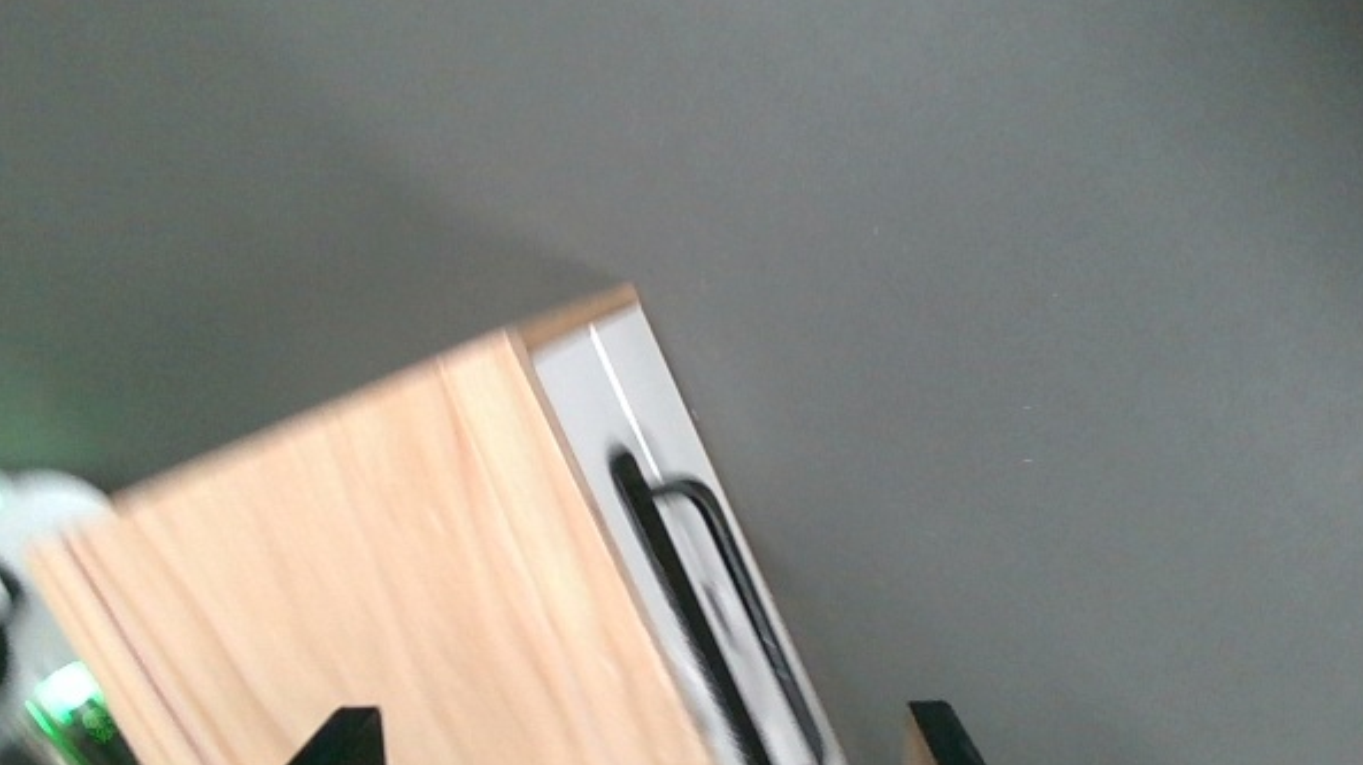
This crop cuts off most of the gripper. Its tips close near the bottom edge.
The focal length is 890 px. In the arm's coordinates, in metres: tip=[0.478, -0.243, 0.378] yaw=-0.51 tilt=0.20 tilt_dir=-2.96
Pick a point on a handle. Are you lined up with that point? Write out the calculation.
Handle: at (761, 619)
Where the gripper would land: (785, 390)
Gap right in the picture: about 0.000 m
Gap up in the picture: about -0.074 m
Picture right, in the arm's axes = (cos(yaw), sin(yaw)) = (cos(-0.51), sin(-0.51)) = (0.873, -0.488)
Picture up, in the arm's axes = (-sin(yaw), cos(yaw)) = (0.488, 0.873)
Move = gap right * picture right + gap up * picture up = 0.000 * (0.873, -0.488) + (-0.074) * (0.488, 0.873) = (-0.036, -0.065) m
Goal = tip + move = (0.478, -0.243) + (-0.036, -0.065) = (0.442, -0.308) m
Length of the move = sqrt((-0.036)^2 + (-0.065)^2) = 0.074 m
Lined up (within 0.02 m)? 0.074 >= 0.02, so no
